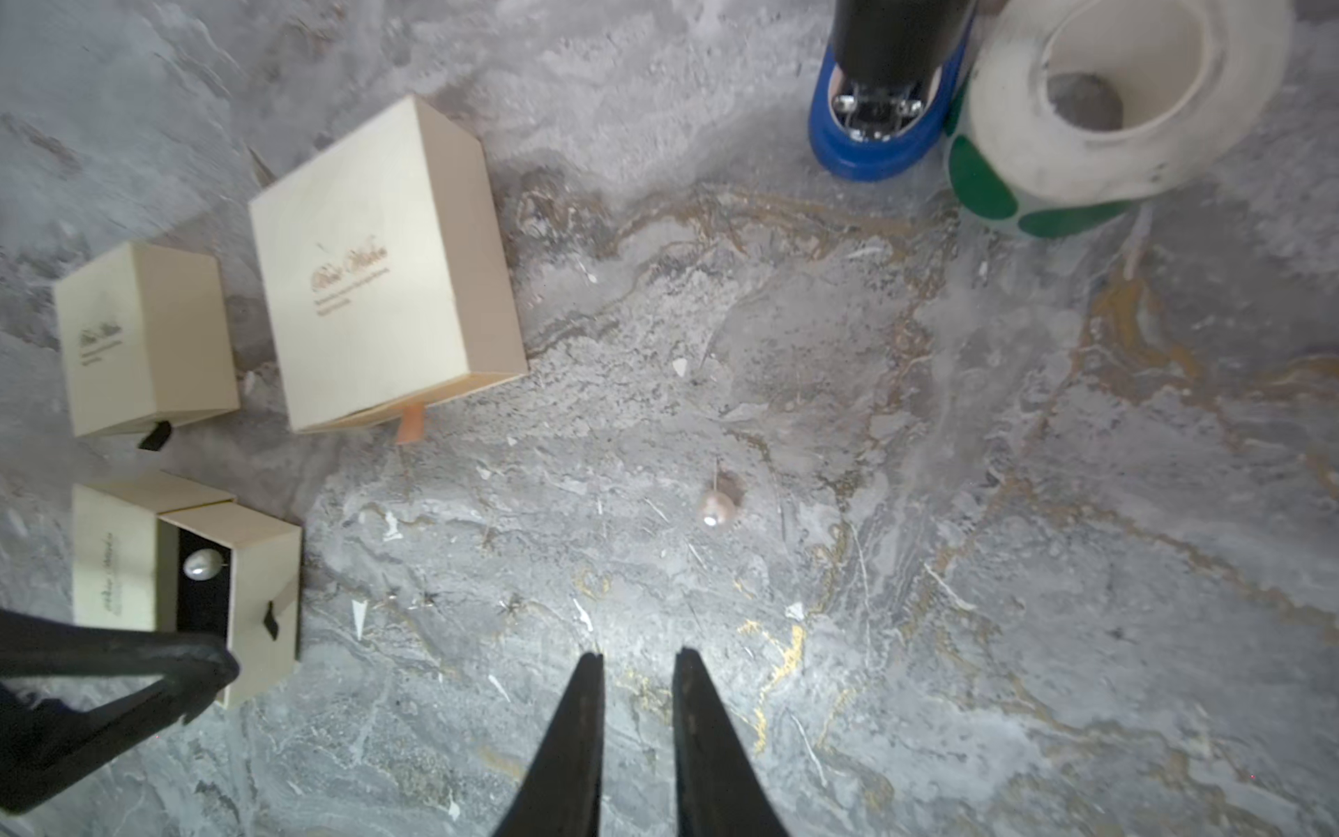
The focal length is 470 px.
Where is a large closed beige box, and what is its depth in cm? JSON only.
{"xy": [385, 266], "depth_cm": 17.1}
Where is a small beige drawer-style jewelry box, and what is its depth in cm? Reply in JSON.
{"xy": [263, 573], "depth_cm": 22.5}
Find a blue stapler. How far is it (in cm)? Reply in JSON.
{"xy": [870, 137], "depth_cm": 13.7}
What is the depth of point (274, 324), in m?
0.194
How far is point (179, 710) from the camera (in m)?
0.135
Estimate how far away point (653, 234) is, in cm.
17.1
